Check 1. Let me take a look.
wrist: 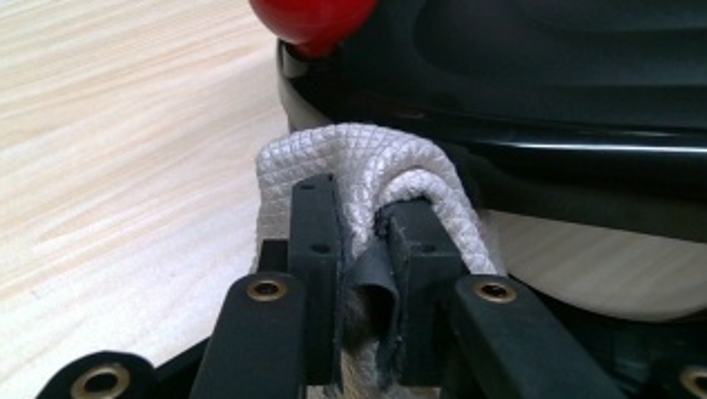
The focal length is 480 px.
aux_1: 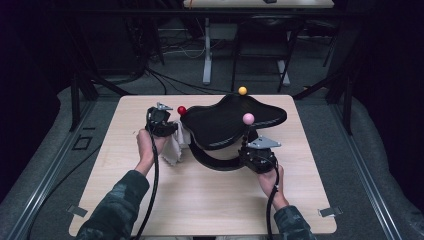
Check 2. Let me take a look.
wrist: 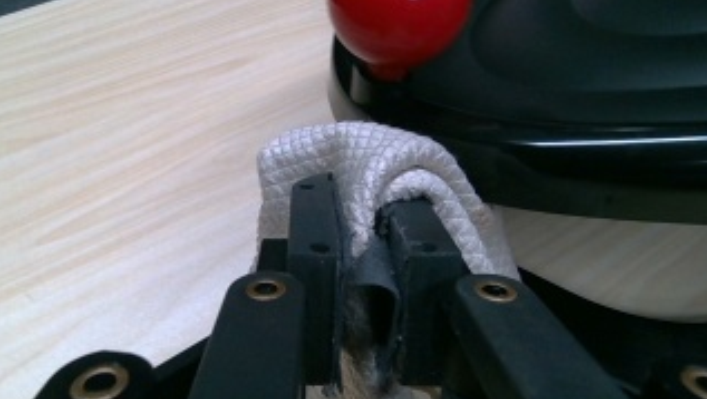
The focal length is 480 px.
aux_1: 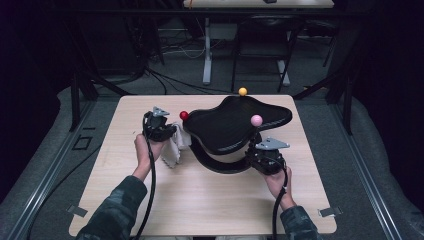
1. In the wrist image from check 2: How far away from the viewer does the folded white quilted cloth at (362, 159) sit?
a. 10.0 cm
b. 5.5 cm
a. 10.0 cm
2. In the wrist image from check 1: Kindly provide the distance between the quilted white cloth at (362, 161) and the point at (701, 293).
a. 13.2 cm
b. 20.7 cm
b. 20.7 cm
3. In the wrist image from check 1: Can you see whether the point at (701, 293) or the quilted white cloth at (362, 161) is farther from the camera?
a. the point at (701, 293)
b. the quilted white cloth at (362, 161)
a. the point at (701, 293)
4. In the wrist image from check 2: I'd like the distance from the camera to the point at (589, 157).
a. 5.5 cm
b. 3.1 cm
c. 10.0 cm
c. 10.0 cm
